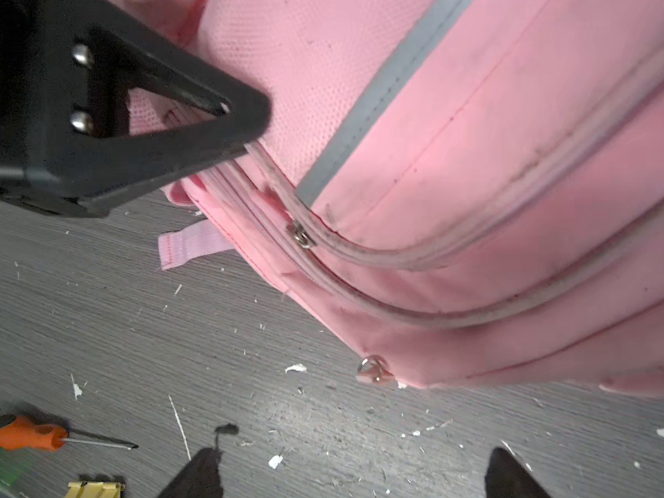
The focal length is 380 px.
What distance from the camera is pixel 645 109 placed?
3.67 inches

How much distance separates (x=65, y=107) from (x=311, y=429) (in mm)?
212

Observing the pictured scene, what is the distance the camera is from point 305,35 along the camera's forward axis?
0.435 ft

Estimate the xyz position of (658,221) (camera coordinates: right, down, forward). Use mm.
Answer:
(90, -7, 96)

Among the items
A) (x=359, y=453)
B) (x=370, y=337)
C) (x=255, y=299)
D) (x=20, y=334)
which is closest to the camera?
(x=370, y=337)

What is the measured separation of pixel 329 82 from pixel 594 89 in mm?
82

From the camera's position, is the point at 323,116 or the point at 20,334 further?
the point at 20,334

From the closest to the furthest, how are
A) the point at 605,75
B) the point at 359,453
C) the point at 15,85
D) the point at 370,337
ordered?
the point at 605,75, the point at 15,85, the point at 370,337, the point at 359,453

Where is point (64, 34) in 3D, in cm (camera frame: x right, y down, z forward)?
(-8.5, -6.4, 12.6)

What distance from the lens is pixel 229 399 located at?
0.277 meters

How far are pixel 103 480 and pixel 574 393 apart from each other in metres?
0.351

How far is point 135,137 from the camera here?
13.4 centimetres

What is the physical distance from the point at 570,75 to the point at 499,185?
33 mm

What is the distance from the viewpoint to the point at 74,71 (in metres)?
0.127

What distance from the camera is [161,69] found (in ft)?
0.474

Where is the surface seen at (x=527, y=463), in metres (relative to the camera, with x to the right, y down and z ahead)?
(0.109, 0.111, 0.200)

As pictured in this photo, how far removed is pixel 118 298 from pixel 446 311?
28.6 cm

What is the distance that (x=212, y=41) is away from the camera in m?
0.153

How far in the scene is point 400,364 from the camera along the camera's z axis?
15.3 centimetres

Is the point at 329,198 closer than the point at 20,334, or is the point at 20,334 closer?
the point at 329,198

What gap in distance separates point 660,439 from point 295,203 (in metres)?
0.212

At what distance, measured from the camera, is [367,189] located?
0.137 m
